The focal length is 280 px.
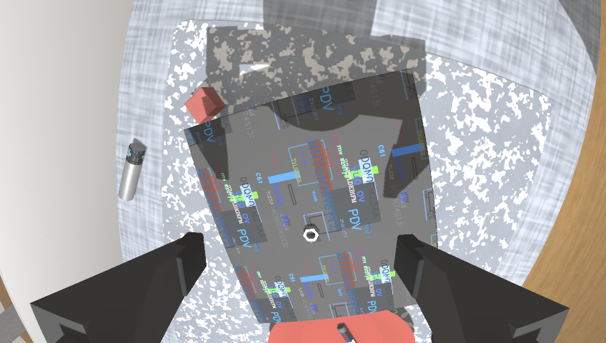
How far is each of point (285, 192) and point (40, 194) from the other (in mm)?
522

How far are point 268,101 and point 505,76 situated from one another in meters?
0.237

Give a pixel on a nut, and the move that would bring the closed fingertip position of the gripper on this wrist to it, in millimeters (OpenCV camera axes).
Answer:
[311, 229], offset (7, -1, 58)

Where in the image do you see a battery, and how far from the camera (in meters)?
[131,171], 0.286 meters

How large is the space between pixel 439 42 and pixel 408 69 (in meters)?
0.102

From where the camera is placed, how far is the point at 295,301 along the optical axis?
22.2 cm

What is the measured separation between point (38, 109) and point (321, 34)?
494mm

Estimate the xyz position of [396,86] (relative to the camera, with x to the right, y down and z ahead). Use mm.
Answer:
(58, -53, 166)

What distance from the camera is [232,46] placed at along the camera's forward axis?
25.0 centimetres

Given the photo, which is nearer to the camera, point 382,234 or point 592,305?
point 382,234

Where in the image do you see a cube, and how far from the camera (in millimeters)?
[204, 104], 244 millimeters

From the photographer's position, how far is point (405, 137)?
0.570 feet

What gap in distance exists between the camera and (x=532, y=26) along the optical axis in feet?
0.649

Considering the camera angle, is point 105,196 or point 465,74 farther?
point 105,196

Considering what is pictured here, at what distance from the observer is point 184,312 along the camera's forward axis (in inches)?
14.11

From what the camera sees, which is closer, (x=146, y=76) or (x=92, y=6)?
(x=146, y=76)

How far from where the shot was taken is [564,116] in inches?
8.48

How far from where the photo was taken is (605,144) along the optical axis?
0.767 m

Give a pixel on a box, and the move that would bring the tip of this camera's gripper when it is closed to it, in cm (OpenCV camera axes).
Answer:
(324, 182), offset (1.5, -3.4, 5.2)

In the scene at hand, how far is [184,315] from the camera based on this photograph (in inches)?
14.21

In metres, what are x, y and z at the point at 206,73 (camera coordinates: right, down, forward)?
(-0.096, -0.097, 0.260)
